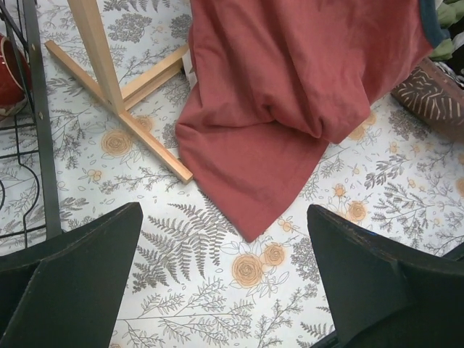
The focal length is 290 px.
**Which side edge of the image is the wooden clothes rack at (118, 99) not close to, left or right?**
Right.

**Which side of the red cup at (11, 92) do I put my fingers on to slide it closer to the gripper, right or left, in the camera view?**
Left.

